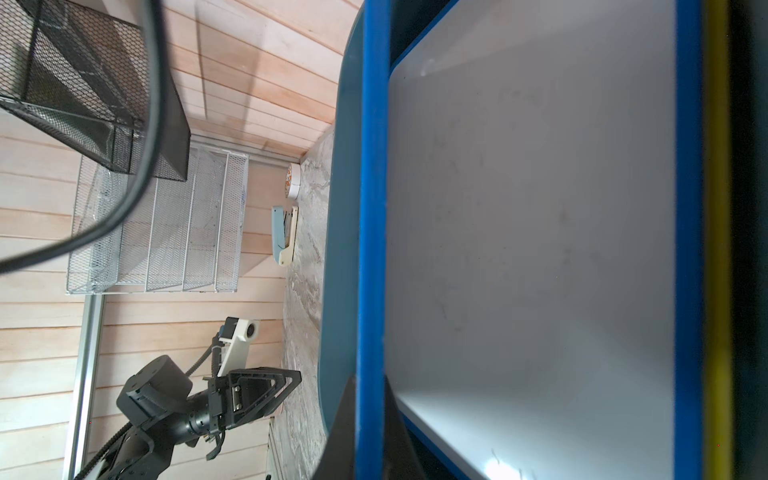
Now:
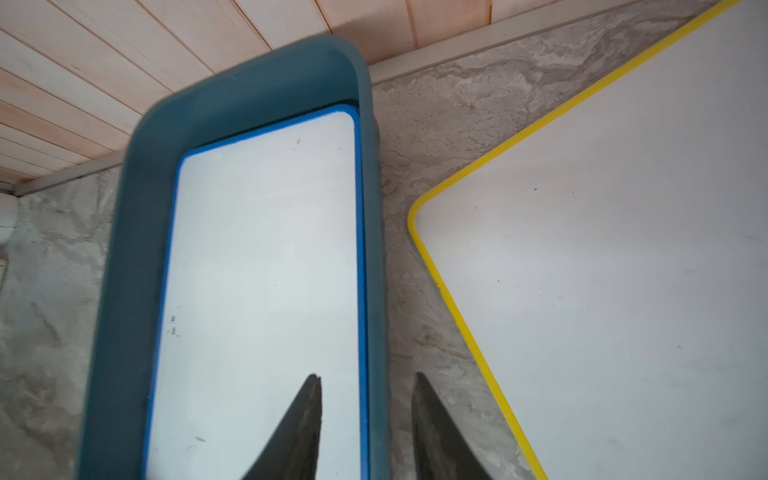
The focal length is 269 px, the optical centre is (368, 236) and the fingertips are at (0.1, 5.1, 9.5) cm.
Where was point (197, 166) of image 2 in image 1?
[402, 82]
